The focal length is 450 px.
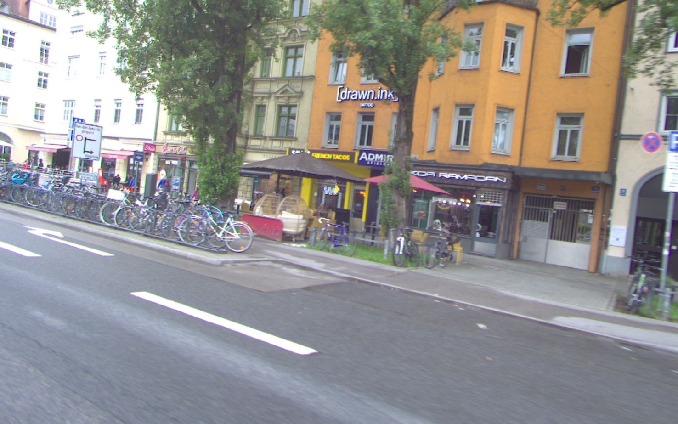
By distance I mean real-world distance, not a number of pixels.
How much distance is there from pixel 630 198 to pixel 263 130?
64.8 feet

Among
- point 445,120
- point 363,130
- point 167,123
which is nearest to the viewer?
point 445,120

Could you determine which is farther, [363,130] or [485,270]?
[363,130]

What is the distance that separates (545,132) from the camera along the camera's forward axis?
18391 mm

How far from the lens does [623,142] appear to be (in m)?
16.8

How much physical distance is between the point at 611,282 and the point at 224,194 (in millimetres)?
14246

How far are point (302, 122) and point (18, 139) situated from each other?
48.5m

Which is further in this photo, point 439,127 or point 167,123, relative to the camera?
point 167,123

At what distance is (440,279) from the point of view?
1086 cm

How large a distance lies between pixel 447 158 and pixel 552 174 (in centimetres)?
424

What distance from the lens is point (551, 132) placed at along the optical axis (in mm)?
18260

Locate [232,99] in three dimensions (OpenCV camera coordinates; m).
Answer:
(-4.25, -4.32, 18.32)

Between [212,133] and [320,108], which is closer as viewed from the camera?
[212,133]

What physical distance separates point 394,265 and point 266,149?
16.6 m

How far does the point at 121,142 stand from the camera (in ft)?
115

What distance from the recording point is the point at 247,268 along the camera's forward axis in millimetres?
9581

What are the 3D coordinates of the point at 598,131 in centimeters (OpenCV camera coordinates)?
(1017, -302, 1730)

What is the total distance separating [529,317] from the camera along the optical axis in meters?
8.02

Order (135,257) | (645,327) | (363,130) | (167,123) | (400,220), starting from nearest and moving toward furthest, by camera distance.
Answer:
(645,327) → (135,257) → (400,220) → (363,130) → (167,123)

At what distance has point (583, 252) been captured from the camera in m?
17.7

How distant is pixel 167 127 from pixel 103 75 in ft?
31.8

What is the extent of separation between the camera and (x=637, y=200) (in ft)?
54.1

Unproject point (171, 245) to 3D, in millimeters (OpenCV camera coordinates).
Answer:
(-3937, 772, 10863)
